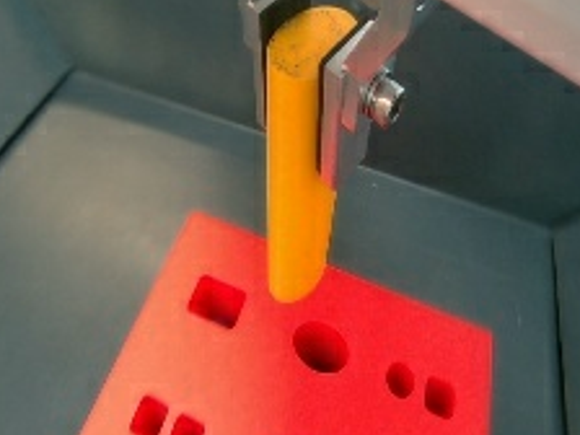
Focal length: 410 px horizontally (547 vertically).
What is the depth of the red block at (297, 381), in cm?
26.0
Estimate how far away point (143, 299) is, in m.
0.34
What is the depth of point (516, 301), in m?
0.34
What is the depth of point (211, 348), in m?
0.26
